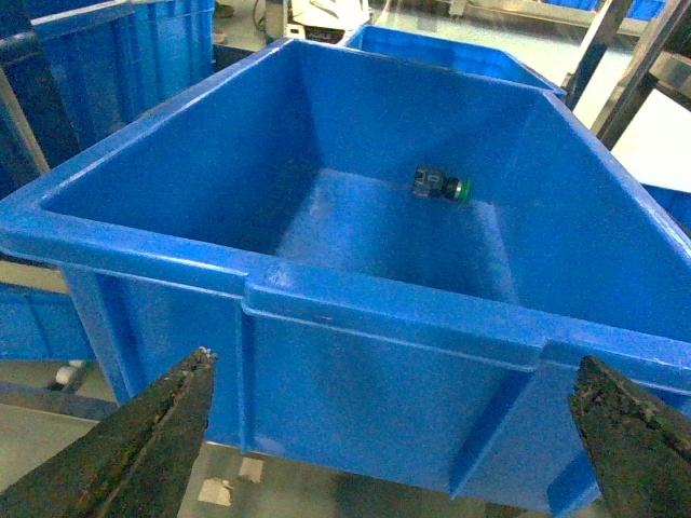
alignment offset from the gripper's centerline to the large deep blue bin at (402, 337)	right: 0.9 cm, down: 3.8 cm
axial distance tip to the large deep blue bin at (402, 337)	5.6 cm
